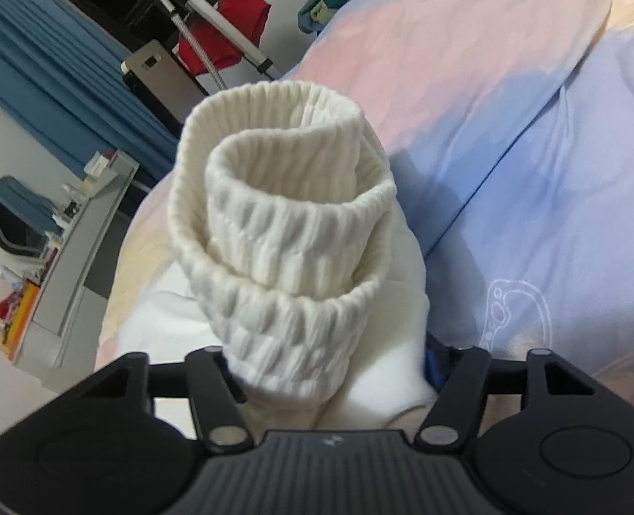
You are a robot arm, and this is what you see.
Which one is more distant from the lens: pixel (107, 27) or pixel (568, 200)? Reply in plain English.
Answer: Farther: pixel (107, 27)
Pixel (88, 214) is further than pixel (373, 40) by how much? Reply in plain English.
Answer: Pixel (88, 214) is 103.7 cm farther back.
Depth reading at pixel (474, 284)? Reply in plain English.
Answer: It's about 19.3 cm away.
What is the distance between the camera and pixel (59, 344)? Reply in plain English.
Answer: I'd say 109.6 cm.
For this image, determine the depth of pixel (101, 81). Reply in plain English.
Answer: About 152.1 cm.
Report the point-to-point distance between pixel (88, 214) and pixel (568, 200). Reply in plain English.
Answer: Just about 177.6 cm.
